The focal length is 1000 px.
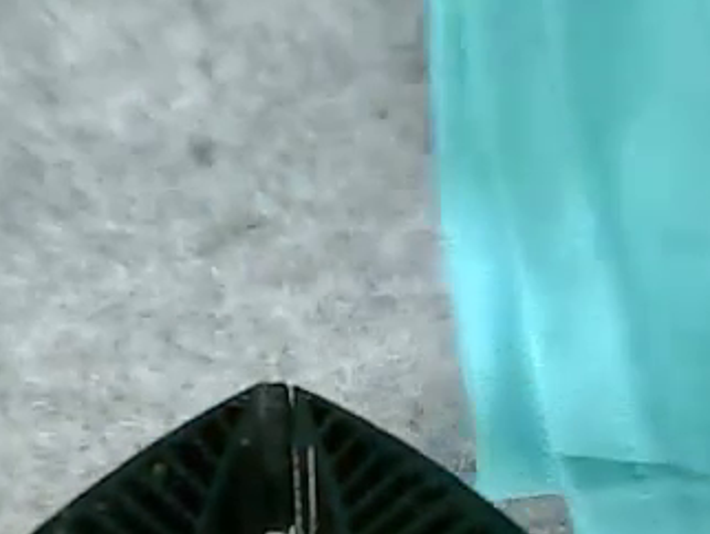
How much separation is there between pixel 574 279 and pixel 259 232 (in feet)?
0.175

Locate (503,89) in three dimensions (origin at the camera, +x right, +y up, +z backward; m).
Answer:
(0.023, 0.028, -0.158)

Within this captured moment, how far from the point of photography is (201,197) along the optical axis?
16.3cm

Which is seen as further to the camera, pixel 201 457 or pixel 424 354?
pixel 424 354

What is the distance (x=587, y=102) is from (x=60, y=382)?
0.101 meters

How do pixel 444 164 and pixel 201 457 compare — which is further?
pixel 444 164

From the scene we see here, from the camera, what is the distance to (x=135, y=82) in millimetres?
156

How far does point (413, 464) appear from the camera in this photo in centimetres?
11.2

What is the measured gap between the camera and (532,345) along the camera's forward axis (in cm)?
17.2

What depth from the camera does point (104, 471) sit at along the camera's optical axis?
0.182 meters

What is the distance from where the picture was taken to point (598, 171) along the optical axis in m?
0.163

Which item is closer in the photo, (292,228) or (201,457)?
(201,457)

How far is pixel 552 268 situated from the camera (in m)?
0.169

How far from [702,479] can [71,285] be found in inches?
4.49

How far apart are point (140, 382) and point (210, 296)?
2.1cm

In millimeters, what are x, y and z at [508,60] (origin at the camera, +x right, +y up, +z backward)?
(24, 32, -156)

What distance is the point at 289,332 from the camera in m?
0.172

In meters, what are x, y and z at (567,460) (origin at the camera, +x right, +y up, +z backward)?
(0.037, -0.034, -0.178)

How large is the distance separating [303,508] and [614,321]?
0.245ft

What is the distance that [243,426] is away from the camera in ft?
0.396

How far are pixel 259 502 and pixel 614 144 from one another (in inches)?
3.25
